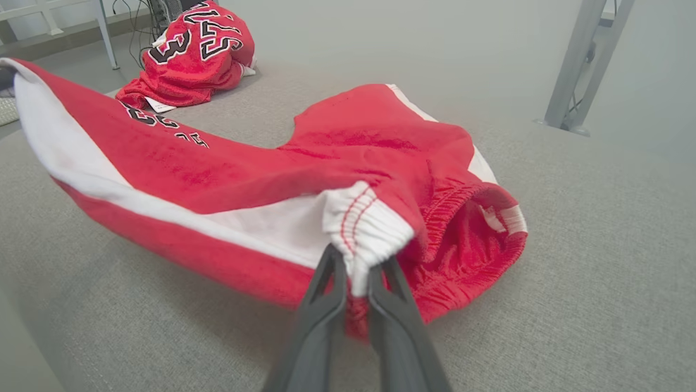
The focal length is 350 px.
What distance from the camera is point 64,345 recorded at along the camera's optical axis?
0.211 meters

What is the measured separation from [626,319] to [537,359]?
0.068m

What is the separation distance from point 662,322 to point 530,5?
610 mm

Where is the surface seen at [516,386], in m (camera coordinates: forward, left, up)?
(0.175, -0.089, -0.101)

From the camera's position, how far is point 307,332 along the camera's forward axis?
0.224ft

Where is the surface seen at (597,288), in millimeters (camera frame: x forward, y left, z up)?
(218, -163, -60)

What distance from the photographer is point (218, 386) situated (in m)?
0.186

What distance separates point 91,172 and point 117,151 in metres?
0.021

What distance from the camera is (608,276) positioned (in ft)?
0.742

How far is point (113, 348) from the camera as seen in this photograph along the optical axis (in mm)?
207

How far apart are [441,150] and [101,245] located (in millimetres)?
291

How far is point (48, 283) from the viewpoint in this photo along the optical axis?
25.3cm

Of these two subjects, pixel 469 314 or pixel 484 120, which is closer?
pixel 469 314

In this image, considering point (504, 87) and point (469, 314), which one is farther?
point (504, 87)

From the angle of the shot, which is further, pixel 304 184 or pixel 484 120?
pixel 484 120

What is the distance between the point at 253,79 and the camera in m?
0.543

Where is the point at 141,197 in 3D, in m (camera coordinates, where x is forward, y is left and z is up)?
(0.153, 0.090, -0.001)

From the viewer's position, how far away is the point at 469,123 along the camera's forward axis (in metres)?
0.411

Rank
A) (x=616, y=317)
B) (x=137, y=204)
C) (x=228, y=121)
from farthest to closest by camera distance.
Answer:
(x=228, y=121)
(x=616, y=317)
(x=137, y=204)

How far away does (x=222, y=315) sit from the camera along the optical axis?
0.221 meters

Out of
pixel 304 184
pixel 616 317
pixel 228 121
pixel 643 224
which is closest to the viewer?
pixel 304 184

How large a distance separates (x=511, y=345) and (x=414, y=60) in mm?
730

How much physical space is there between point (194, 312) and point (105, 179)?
0.106m
